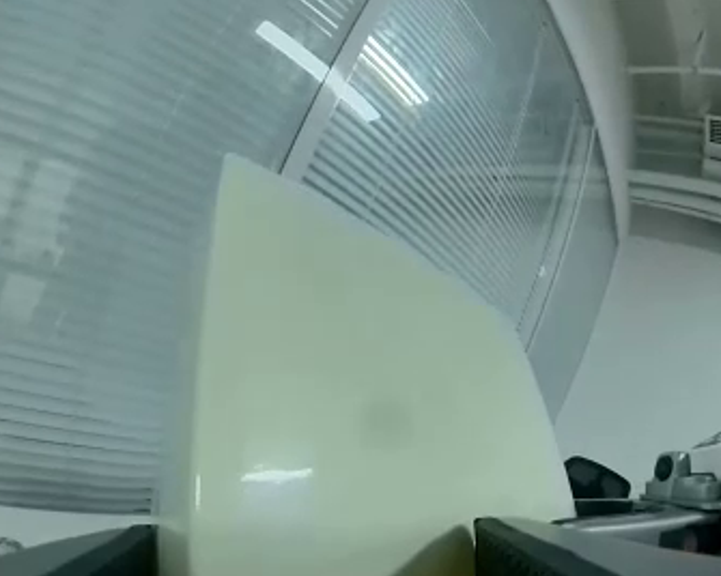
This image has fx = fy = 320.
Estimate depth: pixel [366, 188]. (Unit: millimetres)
571
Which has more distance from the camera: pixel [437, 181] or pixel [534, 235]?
pixel [534, 235]
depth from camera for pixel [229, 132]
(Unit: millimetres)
401
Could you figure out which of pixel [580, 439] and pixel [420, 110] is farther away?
pixel [580, 439]
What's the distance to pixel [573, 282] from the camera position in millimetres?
1405
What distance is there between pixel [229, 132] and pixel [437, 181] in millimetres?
433
